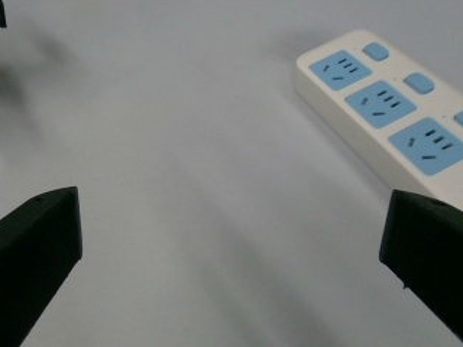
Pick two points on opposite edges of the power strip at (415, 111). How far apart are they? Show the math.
Actual size ≈ 7.9 cm
Edge pixels: (375, 172), (438, 79)
Size in pixels = √((438 − 375)² + (172 − 79)²) = 112 px
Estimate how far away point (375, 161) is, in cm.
21.1
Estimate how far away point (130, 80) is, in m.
0.320
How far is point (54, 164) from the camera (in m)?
0.282
